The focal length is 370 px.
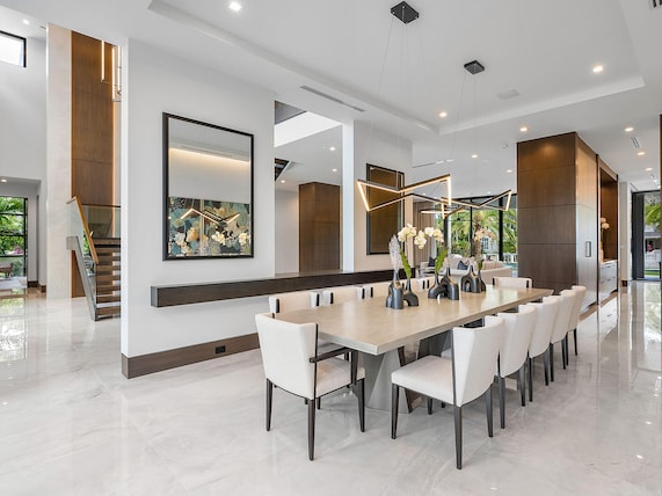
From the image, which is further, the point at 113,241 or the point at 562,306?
the point at 113,241

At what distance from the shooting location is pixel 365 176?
602 cm

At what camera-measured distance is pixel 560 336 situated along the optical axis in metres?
3.59

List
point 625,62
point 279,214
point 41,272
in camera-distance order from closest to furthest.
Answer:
point 625,62
point 41,272
point 279,214

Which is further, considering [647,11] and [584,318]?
[584,318]

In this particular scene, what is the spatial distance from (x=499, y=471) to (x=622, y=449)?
2.93ft

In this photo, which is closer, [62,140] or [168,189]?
[168,189]

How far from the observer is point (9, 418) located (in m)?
2.74

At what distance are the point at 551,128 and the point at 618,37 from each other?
2605mm

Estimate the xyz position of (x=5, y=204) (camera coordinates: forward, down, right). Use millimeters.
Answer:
(11143, -1299, -9748)

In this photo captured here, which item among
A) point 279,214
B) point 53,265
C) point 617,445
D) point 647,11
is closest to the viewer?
point 617,445

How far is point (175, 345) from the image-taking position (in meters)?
3.89

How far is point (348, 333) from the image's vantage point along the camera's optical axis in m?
2.34

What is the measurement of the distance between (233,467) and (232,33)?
3.73 meters

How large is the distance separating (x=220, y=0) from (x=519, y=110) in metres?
4.59

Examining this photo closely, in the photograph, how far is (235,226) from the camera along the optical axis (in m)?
4.36

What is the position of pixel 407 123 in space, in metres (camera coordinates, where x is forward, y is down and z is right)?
(5.98, -2.01, 1.24)

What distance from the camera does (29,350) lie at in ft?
14.7

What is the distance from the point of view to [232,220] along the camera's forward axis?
4.33m

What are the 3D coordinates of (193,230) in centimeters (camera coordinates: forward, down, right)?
(400, -19, -148)

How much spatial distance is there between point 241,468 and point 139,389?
165cm

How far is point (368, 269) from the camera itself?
20.1 ft

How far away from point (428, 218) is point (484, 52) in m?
12.0
